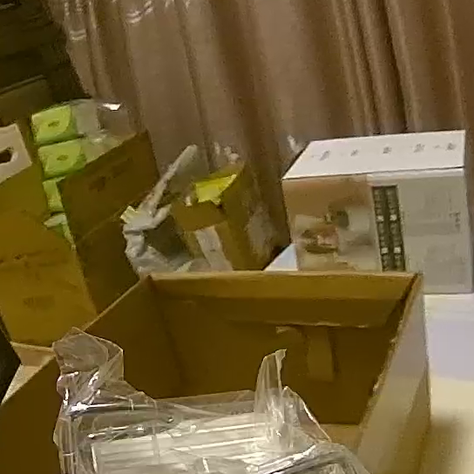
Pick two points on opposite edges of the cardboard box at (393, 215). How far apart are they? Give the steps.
True size ≈ 17.9 cm
Edges: (289, 223), (470, 210)
Size in the image = √((470 - 289)² + (223 - 210)²) = 181 px
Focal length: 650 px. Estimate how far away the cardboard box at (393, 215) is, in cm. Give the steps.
Distance from the camera = focal length × true size / size in the image = 650 × 17.9 / 181 = 64.3 cm
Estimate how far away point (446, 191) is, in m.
0.57
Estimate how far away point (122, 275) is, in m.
1.34
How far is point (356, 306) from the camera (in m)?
0.43
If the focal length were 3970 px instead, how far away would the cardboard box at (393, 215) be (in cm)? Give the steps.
Distance from the camera = focal length × true size / size in the image = 3970 × 17.9 / 181 = 392.6 cm
